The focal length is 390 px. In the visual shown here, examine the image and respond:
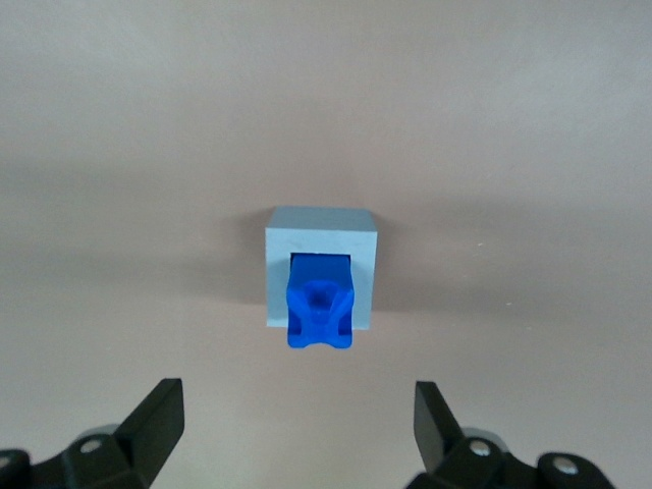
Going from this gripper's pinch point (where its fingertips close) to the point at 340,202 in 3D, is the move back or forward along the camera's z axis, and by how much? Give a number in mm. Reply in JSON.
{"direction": "forward", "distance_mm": 235}

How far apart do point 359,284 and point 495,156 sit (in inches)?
7.35

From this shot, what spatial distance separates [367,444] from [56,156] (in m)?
0.468

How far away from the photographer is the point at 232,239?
40.0cm

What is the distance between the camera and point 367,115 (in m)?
0.365

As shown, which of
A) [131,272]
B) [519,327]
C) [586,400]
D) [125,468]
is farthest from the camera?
[586,400]

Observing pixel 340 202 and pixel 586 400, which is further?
pixel 586 400

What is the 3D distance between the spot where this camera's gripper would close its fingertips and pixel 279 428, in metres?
0.368

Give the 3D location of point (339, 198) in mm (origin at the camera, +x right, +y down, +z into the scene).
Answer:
(9, -47, 389)

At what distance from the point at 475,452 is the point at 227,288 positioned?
35.5 centimetres

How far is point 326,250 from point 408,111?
15.5 cm

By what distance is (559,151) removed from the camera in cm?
37.8

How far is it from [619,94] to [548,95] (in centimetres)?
6.7

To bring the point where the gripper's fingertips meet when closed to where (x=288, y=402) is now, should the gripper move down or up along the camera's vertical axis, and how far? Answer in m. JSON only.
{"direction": "down", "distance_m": 0.134}

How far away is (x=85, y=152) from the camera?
1.210ft

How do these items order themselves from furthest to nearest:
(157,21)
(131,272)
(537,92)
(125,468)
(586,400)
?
(586,400)
(131,272)
(537,92)
(157,21)
(125,468)

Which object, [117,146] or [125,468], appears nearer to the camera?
[125,468]

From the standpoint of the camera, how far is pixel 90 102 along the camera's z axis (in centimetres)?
35.5

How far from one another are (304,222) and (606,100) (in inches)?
12.05

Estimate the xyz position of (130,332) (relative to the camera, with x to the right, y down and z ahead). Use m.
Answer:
(-0.220, 0.097, 0.431)

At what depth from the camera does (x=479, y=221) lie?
39.9 centimetres

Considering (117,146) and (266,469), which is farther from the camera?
(266,469)

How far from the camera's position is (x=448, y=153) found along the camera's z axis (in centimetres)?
37.7

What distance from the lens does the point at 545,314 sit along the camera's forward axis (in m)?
0.434

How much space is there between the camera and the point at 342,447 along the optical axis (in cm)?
48.9

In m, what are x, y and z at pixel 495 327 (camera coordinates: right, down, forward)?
(0.185, 0.092, 0.438)

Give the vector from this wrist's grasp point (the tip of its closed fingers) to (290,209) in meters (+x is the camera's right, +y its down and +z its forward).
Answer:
(-0.029, -0.088, 0.225)
